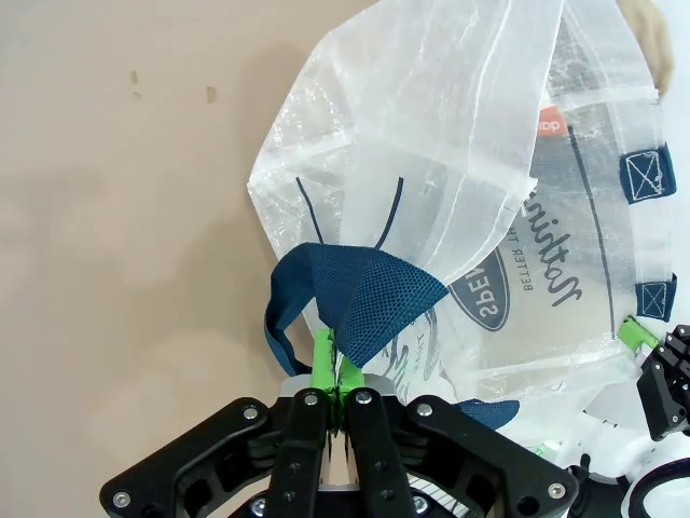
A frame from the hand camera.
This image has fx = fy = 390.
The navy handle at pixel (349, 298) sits 0.141 metres from the camera.
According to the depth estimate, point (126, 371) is 0.248 metres from the camera.
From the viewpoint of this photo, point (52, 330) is 0.218 metres away.
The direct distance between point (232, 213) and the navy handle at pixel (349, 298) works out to 0.165 metres.
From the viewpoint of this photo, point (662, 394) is 0.205 metres away.
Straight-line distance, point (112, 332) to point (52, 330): 0.047 metres.
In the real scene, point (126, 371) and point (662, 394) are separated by 0.393 metres, point to point.
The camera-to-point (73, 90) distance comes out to 0.206 metres.
